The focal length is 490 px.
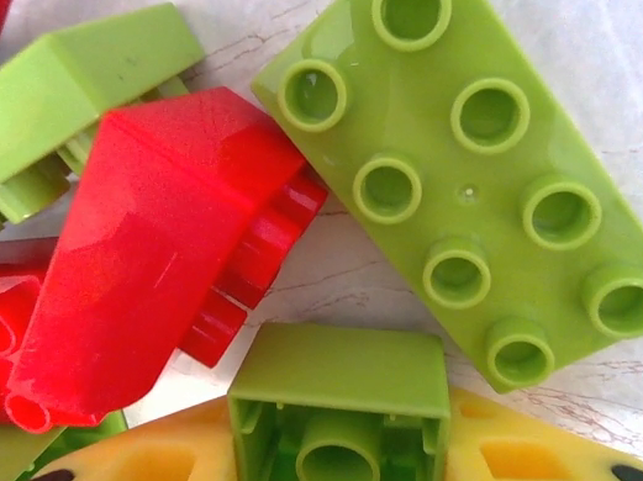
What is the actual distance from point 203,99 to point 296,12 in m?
0.02

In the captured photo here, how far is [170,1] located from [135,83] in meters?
0.02

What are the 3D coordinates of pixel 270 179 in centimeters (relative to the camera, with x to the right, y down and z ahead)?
(-0.6, -0.8, 6.1)

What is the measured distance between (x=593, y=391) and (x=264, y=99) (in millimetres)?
75

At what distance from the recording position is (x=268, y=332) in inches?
3.40

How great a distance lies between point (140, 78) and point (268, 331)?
4.7cm

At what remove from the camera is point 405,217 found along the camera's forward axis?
6.6 centimetres

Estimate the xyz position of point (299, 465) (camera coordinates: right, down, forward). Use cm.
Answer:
(-0.3, 3.5, 7.6)

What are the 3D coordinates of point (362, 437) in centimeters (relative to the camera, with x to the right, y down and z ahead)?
(0.6, 3.0, 7.5)

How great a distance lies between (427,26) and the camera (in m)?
0.06

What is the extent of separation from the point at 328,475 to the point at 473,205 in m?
0.05

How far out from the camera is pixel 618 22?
6.4 cm

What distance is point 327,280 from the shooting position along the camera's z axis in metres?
0.09

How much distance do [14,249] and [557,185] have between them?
0.317 feet

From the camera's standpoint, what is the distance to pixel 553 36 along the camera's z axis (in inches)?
2.61

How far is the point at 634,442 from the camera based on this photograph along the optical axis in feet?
0.29

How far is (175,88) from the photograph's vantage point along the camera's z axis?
7.2 cm

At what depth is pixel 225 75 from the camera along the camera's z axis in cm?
7.9
